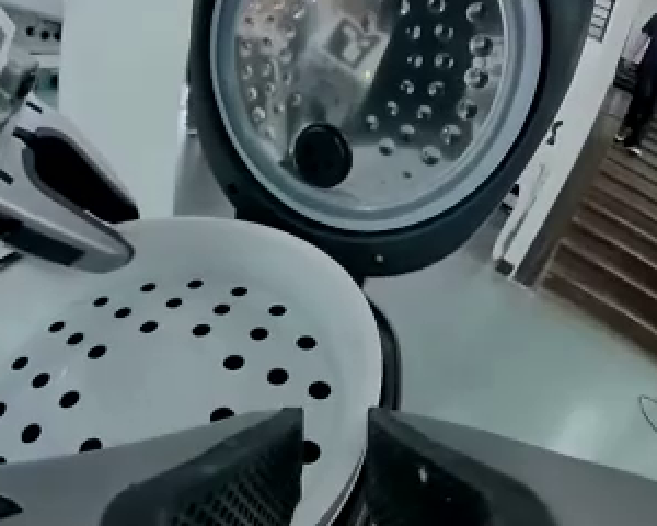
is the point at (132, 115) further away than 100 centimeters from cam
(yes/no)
No.
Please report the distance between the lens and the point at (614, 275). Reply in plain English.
Along the camera's viewing axis, the point at (614, 275) is 185.6 centimeters out.
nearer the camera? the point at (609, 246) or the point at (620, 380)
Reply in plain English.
Depth-wise, of the point at (609, 246) and the point at (620, 380), the nearer is the point at (620, 380).
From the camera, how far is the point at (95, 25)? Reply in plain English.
Looking through the camera, the point at (95, 25) is about 48.8 centimeters away.
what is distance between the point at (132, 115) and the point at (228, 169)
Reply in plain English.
The distance of the point at (132, 115) from the point at (228, 169) is about 60.0 centimeters.
